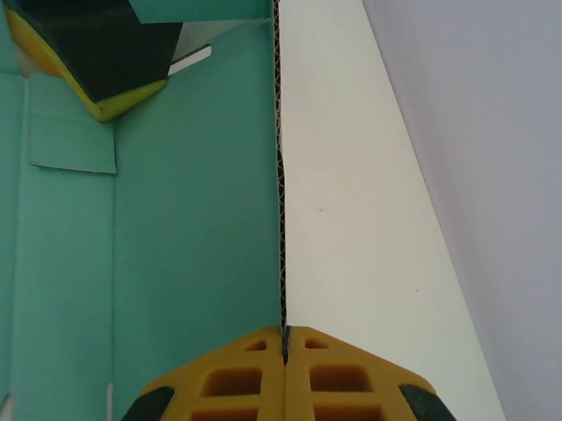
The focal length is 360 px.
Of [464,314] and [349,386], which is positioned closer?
[349,386]

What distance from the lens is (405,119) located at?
514mm

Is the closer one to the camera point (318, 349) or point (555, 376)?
point (318, 349)

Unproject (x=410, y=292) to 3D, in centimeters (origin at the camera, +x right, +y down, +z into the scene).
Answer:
(14.3, 9.1, 39.2)

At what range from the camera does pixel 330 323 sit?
29.2cm

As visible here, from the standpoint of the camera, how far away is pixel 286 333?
0.085 metres

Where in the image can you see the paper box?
[194, 221]

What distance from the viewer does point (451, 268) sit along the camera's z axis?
48.1cm

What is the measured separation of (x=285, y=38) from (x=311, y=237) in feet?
0.618

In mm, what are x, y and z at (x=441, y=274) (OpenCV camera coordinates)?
(207, 82, 456)

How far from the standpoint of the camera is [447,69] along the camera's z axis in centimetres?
47.8

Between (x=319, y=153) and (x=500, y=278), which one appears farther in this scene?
(x=500, y=278)

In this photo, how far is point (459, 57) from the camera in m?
0.467

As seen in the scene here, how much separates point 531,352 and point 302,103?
441mm

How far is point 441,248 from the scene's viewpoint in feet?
1.554

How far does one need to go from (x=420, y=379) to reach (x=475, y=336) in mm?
512

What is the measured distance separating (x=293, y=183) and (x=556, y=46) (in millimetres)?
362

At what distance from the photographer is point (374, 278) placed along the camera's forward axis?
1.148ft
